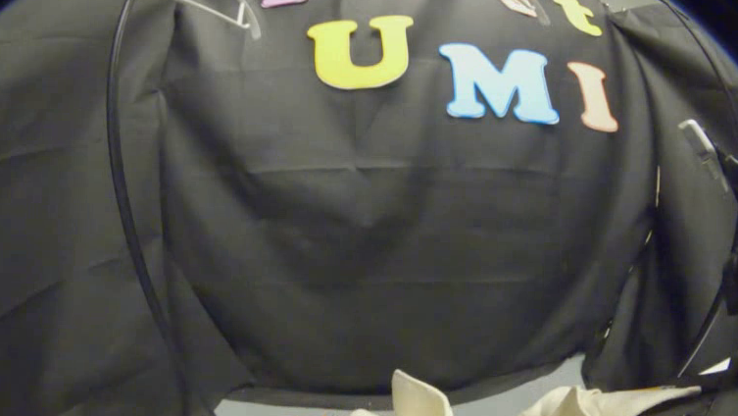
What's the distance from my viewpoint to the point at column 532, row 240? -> The camera sees the point at column 532, row 240 at a depth of 64.3 cm.
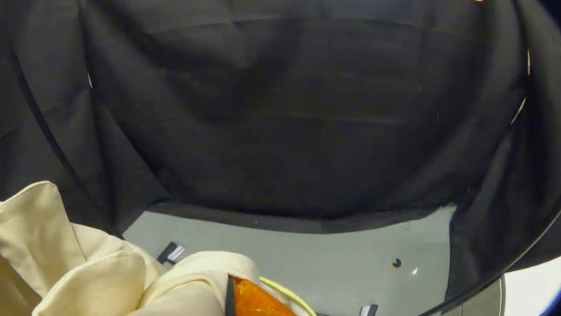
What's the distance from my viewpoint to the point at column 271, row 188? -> The camera sees the point at column 271, row 188 at a depth of 88.4 cm.
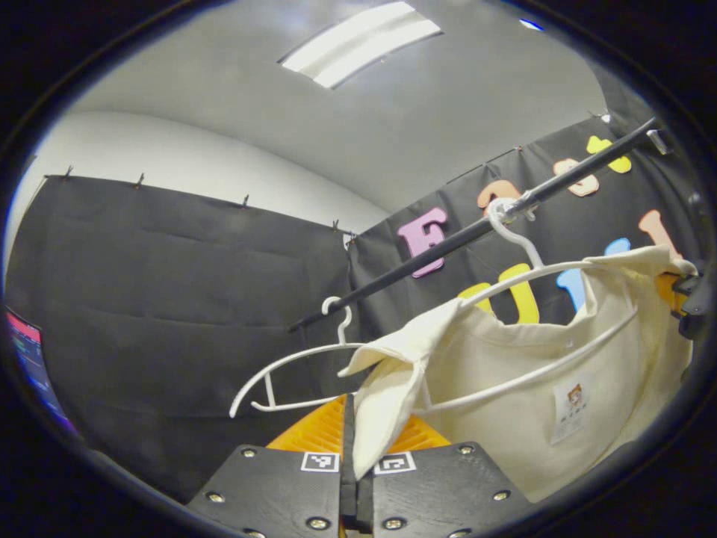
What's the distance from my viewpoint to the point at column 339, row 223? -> The camera sees the point at column 339, row 223 at a depth of 181.1 cm.
